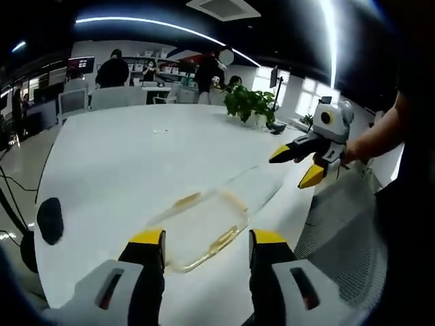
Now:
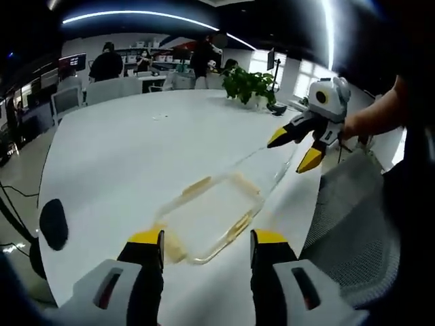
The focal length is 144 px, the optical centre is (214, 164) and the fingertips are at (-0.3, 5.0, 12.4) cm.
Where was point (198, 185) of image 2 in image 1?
[187, 200]
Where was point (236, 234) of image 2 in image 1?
[219, 248]
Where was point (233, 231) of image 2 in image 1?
[216, 244]
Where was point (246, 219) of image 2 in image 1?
[230, 234]
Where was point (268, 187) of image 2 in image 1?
[256, 206]
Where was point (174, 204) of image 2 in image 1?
[164, 215]
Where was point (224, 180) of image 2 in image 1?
[213, 197]
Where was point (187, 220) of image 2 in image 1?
[175, 231]
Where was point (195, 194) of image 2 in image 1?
[183, 208]
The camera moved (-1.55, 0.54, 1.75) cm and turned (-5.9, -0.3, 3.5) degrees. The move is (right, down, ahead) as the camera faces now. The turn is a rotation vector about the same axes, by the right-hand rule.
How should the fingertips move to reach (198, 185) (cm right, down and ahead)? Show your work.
Match in image 1: (187, 200)
Lens distortion: small
With the camera's turn undone = (187, 200) rotated by (5.9, 0.3, -3.5) degrees = (190, 186)
Parallax in x = 190 - 198 = -8 px, too small to triangulate
Depth ~ 24.0 cm
Right of the camera = (x - centre x) * depth / focal length = (198 - 214) * 24.0 / 144 = -2.7 cm
Down from the camera = (y - centre y) * depth / focal length = (185 - 164) * 24.0 / 144 = 3.5 cm
From the fingertips = (right, down, depth) - fingertips = (-2.7, 3.5, 24.0) - (-0.3, 5.0, 12.4) = (-2.4, -1.5, 11.6) cm
Is that point where the fingertips would close? no
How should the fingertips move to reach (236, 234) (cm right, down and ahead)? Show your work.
Match in image 1: (219, 248)
Lens distortion: too large to triangulate
Depth ~ 19.4 cm
Right of the camera ~ 3.3 cm
Down from the camera ~ 10.4 cm
From the fingertips = (right, down, depth) - fingertips = (3.3, 10.4, 19.4) - (-0.3, 5.0, 12.4) = (3.6, 5.4, 7.0) cm
Is that point where the fingertips would close? no
